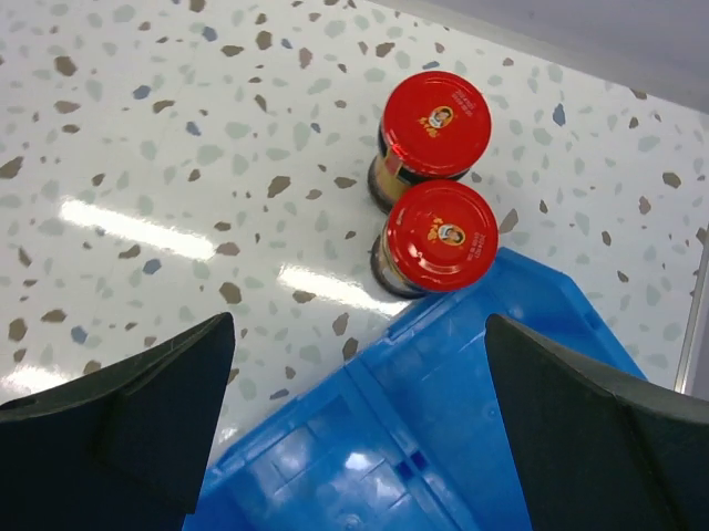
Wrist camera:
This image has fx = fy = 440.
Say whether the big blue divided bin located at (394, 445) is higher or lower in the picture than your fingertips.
Lower.
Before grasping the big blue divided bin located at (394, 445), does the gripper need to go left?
No.
